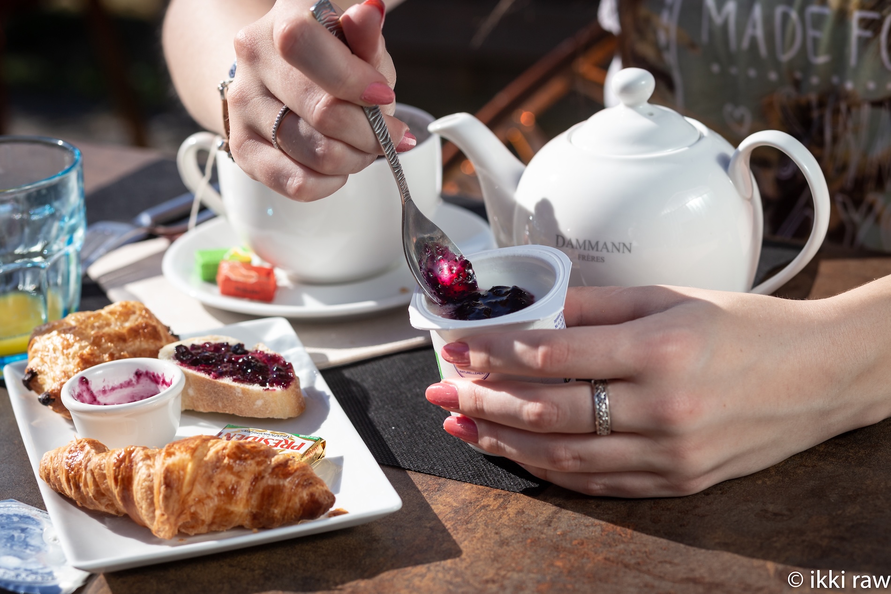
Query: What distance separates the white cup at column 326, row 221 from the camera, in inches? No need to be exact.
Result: 26 in
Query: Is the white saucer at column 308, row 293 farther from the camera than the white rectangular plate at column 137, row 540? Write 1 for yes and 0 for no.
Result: 1
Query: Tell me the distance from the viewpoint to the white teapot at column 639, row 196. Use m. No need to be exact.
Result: 0.54 m
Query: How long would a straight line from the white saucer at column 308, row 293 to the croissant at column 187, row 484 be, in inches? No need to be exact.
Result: 9 in
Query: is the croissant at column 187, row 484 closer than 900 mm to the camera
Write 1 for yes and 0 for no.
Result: 1
